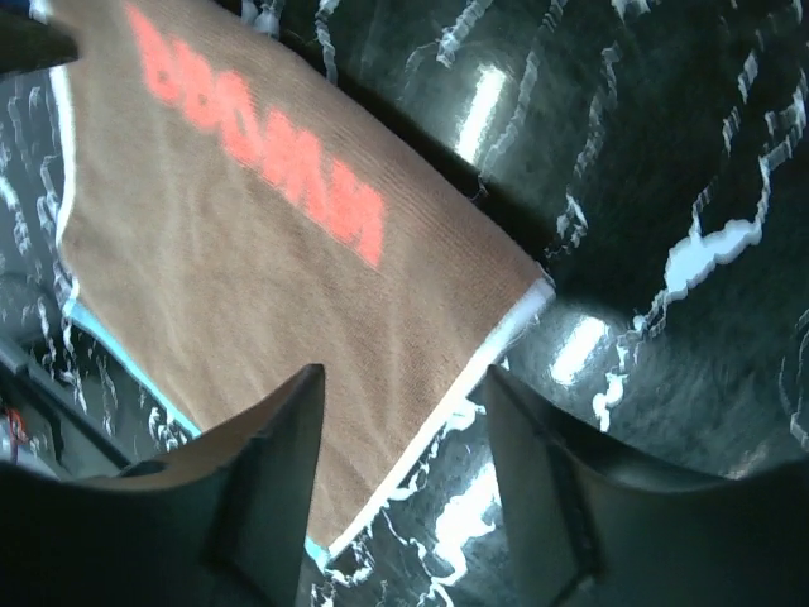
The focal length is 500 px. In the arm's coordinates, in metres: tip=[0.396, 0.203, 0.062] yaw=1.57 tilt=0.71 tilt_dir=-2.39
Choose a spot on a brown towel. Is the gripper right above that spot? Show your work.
Brown towel: at (254, 234)
Spot straight below the gripper: (454, 331)
Offset right in the image ≈ -0.100 m
Offset up in the image ≈ 0.025 m
Image right, in the arm's axes = (cos(yaw), sin(yaw)) = (cos(1.57), sin(1.57)) = (0.001, 1.000)
Image up, in the arm's axes = (-sin(yaw), cos(yaw)) = (-1.000, 0.001)
Move = offset right × image right + offset up × image up = -0.100 × (0.001, 1.000) + 0.025 × (-1.000, 0.001) = (-0.025, -0.100) m
New position = tip + move = (0.396, 0.203) + (-0.025, -0.100) = (0.371, 0.103) m
Length of the move = √((-0.025)² + (-0.100)²) = 0.103 m
Lined up (within 0.02 m)? 0.103 ≥ 0.02, so no
